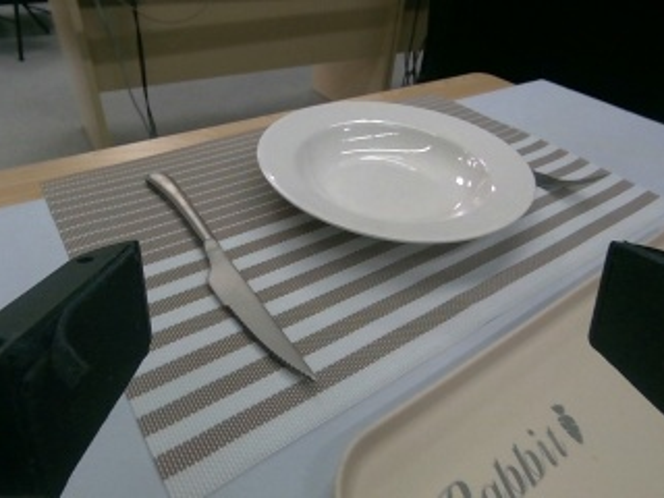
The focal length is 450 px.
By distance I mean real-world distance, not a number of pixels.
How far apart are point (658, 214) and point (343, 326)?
312 millimetres

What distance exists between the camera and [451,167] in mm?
394

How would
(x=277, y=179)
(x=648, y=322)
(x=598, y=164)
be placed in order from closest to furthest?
(x=648, y=322), (x=277, y=179), (x=598, y=164)

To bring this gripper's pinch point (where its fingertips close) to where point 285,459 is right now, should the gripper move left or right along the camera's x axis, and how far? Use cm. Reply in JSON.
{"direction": "left", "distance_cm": 2.8}

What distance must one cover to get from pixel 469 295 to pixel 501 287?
2.5 centimetres

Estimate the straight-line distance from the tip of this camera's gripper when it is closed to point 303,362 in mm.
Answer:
136

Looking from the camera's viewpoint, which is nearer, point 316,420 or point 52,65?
point 316,420

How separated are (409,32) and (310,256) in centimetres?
186.5

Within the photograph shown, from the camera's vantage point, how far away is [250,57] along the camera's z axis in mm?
1552

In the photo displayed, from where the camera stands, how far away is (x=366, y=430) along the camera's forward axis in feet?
0.644

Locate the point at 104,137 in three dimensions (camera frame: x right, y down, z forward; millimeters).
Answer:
(-782, -382, 1524)

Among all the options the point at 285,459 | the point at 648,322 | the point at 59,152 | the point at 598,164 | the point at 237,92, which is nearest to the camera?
the point at 648,322

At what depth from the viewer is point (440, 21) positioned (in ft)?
5.034

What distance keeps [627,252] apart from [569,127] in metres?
0.507

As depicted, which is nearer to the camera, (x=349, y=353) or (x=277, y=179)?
(x=349, y=353)

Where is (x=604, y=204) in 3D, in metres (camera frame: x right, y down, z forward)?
(0.236, -0.039, 0.394)

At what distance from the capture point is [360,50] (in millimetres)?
1840

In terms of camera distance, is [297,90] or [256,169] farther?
[297,90]

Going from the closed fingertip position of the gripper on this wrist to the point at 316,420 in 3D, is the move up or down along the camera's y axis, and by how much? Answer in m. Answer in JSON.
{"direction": "down", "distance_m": 0.080}

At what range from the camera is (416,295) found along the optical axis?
0.286m

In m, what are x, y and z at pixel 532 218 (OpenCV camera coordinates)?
(0.161, -0.024, 0.367)

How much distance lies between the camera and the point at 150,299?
0.264 m

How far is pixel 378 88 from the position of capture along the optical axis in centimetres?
201.7

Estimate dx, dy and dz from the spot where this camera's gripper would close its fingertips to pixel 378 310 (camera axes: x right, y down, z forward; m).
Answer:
(0.021, 0.035, 0.162)

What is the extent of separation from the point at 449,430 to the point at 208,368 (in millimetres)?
123

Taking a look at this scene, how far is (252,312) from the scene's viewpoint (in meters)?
0.260

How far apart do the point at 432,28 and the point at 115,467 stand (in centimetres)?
169.3
